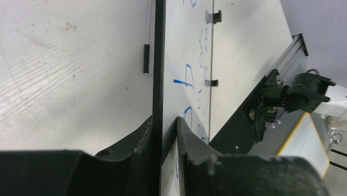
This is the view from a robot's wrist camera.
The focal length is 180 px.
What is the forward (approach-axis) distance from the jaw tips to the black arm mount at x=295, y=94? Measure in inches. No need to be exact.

8 inches

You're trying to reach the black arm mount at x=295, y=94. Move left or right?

right

